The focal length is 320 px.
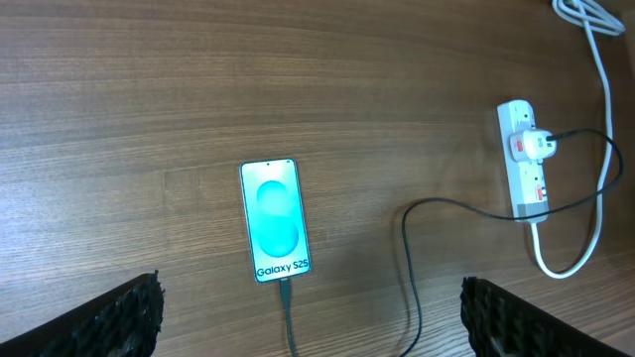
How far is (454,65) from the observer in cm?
53.7

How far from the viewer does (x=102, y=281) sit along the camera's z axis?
1.102 ft

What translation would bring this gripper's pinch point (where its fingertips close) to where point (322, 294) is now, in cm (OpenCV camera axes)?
(0.7, 11.3, 31.7)

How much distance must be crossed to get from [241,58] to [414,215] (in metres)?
0.325

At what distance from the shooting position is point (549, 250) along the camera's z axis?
0.558 meters

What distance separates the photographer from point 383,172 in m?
0.465

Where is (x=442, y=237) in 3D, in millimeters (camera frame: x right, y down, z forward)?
(187, 87, 485)

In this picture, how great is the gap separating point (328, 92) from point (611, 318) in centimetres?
66.2

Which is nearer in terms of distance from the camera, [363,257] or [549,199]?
[363,257]

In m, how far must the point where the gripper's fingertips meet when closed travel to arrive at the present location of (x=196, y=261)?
0.312

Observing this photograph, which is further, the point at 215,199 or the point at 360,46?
the point at 360,46

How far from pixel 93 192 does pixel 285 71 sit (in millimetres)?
270

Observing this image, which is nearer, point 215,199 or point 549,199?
point 215,199

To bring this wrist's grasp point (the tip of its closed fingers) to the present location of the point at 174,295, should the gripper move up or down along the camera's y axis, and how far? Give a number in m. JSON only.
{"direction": "down", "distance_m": 0.095}

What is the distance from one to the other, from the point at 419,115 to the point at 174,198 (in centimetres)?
36.8

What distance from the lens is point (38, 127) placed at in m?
0.334

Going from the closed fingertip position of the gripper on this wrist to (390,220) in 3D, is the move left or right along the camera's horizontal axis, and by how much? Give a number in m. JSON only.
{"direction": "right", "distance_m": 0.104}

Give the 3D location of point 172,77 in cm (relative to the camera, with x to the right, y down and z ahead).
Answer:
(-17.6, -12.3, 38.5)

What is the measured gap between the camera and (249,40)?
1.387 feet

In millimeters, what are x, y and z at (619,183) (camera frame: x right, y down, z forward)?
(612, 9, 647)

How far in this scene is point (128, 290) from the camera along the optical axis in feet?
0.262

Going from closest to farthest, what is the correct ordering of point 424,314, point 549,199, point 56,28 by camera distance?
point 56,28, point 424,314, point 549,199

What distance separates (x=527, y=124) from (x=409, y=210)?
0.263 meters

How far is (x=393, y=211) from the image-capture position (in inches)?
18.21

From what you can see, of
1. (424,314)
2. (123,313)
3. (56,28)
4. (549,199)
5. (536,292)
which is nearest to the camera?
(123,313)

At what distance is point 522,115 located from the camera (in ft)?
1.754

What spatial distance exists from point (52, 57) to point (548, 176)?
75.7 cm
